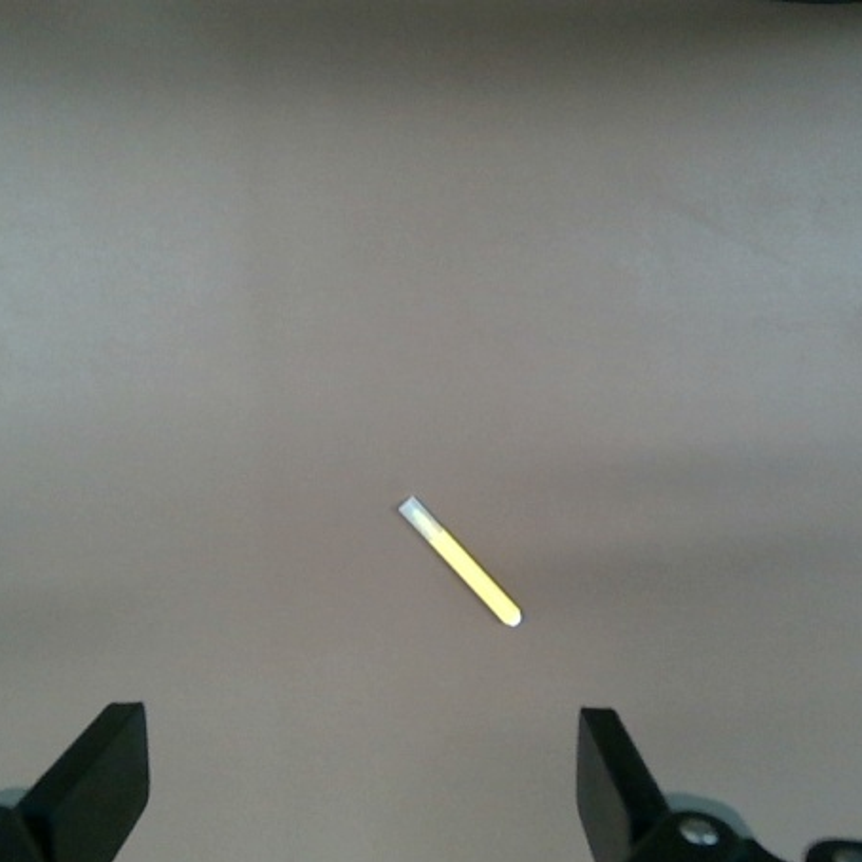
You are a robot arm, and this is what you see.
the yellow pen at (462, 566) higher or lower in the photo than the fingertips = Higher
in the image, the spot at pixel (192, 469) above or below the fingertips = Above
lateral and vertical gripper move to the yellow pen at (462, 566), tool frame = Right 49 millimetres / down 72 millimetres
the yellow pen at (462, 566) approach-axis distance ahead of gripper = 406 millimetres
